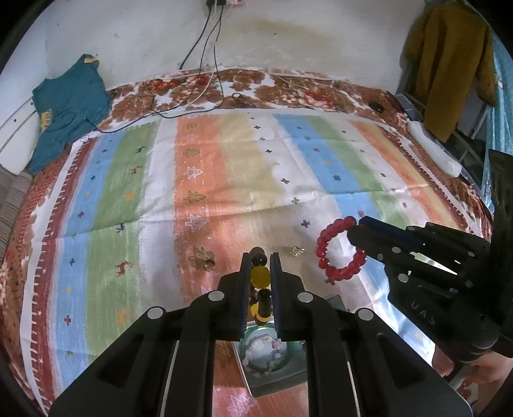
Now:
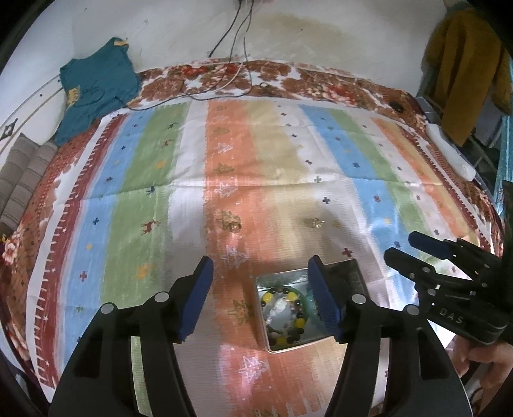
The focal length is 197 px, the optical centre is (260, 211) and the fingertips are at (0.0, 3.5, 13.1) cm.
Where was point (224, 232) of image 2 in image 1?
[198, 271]
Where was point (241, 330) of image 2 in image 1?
[225, 371]
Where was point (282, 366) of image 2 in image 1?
[271, 400]
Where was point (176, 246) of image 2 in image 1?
[151, 289]
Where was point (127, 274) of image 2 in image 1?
[108, 319]
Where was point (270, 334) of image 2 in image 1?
[251, 375]
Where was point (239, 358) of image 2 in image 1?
[226, 397]
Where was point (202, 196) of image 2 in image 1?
[172, 231]
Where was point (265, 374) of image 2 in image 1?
[254, 408]
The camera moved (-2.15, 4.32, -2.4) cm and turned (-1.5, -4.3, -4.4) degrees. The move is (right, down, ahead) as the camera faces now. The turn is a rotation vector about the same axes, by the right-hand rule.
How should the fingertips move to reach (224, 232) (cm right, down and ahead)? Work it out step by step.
Match in image 1: (198, 271)
Lens distortion: too large to triangulate
Depth ≈ 30.9 cm
Right of the camera = (x - centre x) · depth / focal length = (224 - 260) · 30.9 / 197 = -5.6 cm
Down from the camera = (y - centre y) · depth / focal length = (232 - 211) · 30.9 / 197 = 3.3 cm
Offset = (right, down, depth) - fingertips = (-5.6, 3.3, 30.9) - (0.0, 3.5, 13.1) = (-5.6, -0.2, 17.8) cm
If I closed now, would that point be between the fingertips? no
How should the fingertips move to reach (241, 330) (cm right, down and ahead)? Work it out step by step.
Match in image 1: (225, 371)
Lens distortion: too large to triangulate
Depth ≈ 22.2 cm
Right of the camera ≈ -2.4 cm
Down from the camera ≈ 15.5 cm
Offset = (right, down, depth) - fingertips = (-2.4, 15.5, 22.2) - (0.0, 3.5, 13.1) = (-2.4, 12.0, 9.1) cm
If I closed now, would that point be between the fingertips? no
